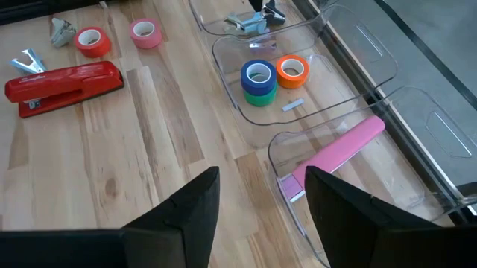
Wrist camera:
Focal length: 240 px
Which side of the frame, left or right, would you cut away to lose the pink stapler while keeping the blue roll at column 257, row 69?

right

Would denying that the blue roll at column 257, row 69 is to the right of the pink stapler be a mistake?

no

